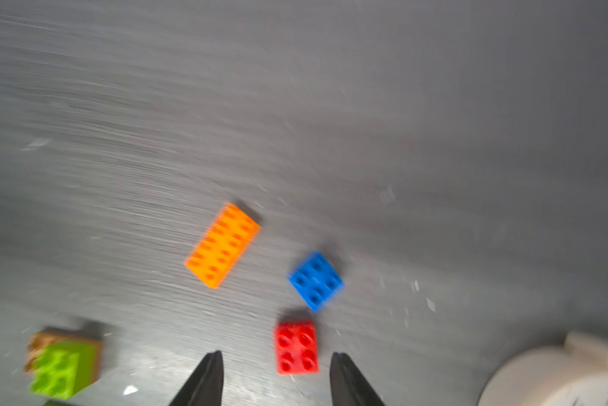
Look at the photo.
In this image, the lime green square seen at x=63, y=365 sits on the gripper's left.
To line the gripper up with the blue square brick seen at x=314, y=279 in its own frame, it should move 2.1 cm to the right and 3.0 cm down.
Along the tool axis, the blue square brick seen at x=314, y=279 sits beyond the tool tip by 8.6 cm.
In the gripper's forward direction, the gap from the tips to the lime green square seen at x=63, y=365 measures 6.4 cm.
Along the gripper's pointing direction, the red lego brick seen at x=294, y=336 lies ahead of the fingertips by 6.8 cm.
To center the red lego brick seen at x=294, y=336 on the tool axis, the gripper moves 0.6 cm to the right and 6.5 cm down.
